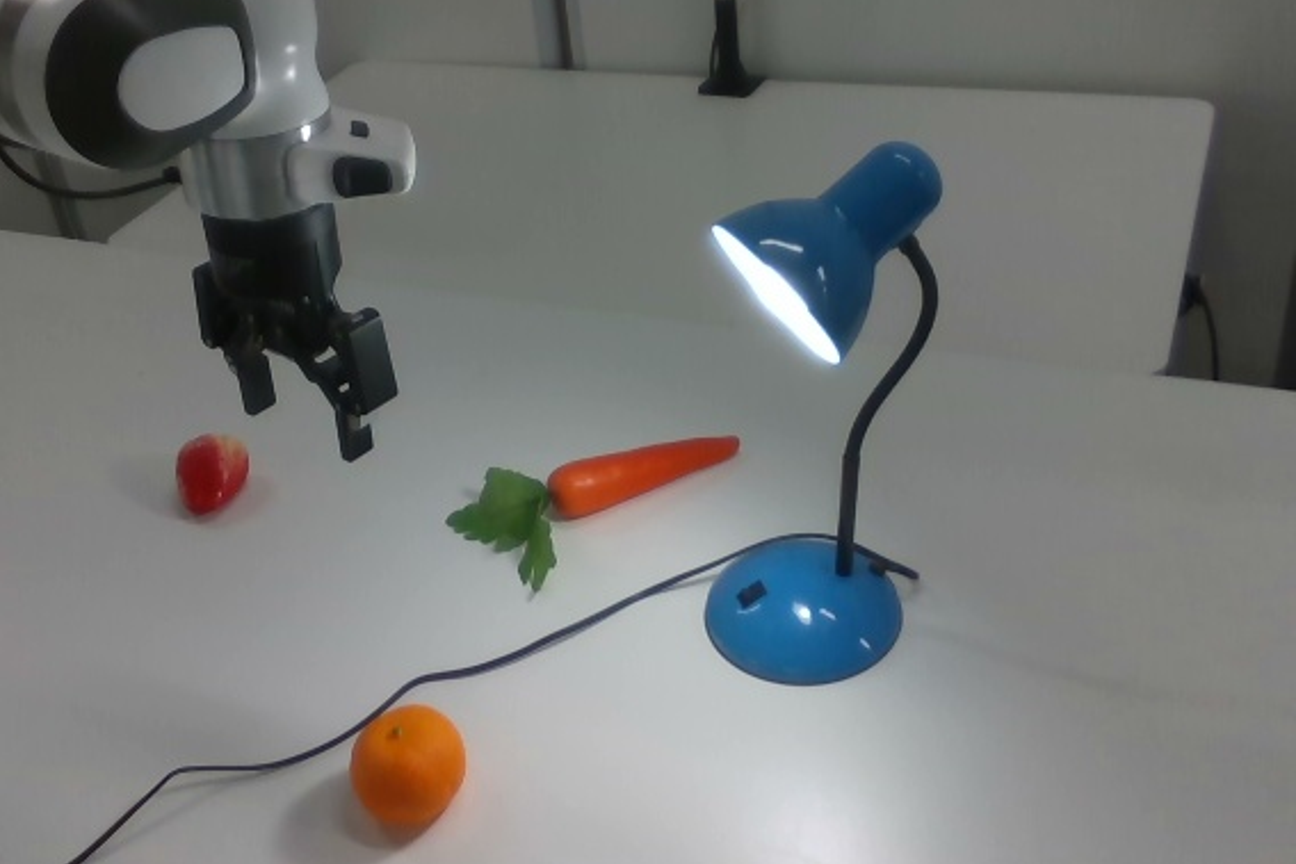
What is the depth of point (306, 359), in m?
0.816
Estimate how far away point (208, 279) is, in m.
0.855
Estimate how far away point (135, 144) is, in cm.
65.8
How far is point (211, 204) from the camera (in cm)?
75.8
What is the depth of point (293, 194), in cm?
75.8
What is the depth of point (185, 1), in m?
0.657
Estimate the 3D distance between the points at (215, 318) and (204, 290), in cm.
2.0
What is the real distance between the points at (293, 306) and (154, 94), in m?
0.188
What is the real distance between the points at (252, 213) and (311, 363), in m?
0.105
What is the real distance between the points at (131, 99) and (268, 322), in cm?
21.7
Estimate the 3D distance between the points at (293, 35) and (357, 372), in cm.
19.3
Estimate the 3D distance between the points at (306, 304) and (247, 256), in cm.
4.7
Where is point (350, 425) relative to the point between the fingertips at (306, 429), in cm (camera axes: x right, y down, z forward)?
3.5, -0.5, -4.7
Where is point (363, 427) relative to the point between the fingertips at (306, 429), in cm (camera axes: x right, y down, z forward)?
4.3, -0.3, -4.4
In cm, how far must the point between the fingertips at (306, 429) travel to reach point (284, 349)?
6.8
